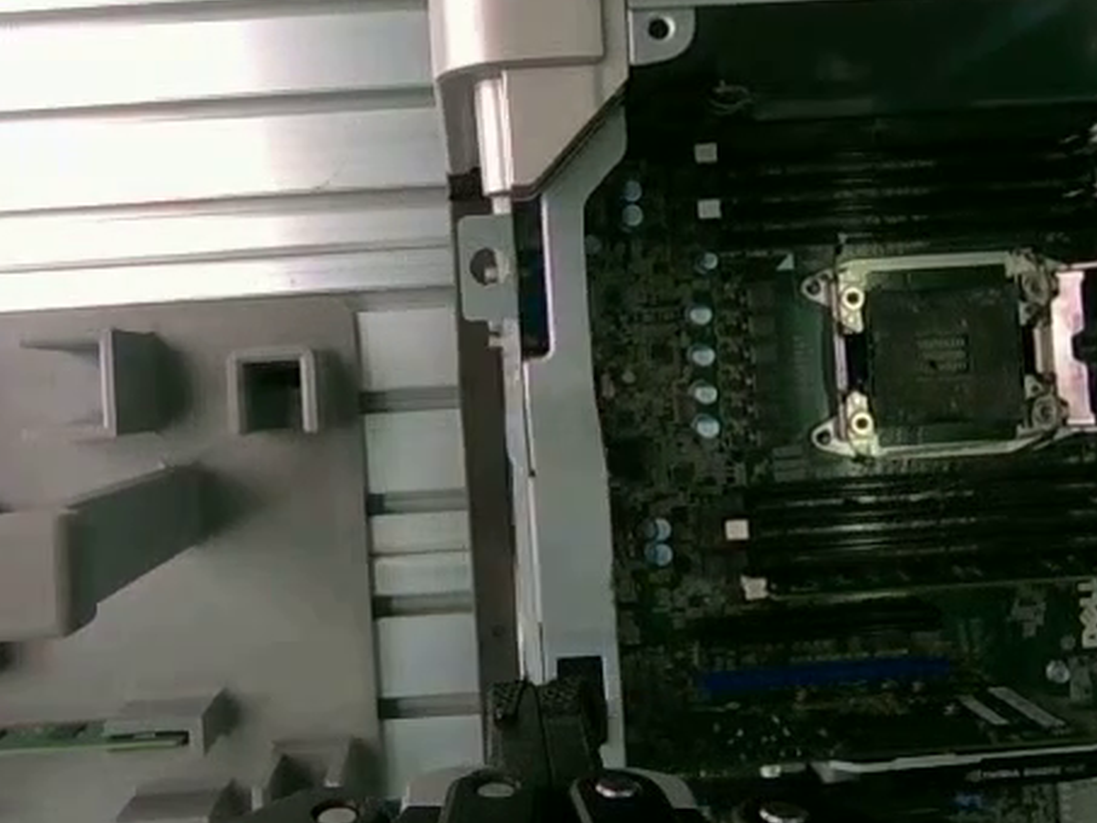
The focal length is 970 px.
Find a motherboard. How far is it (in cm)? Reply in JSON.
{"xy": [923, 369], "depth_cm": 35.5}
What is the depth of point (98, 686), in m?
0.365
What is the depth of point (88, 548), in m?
0.241
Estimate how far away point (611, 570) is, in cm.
20.5
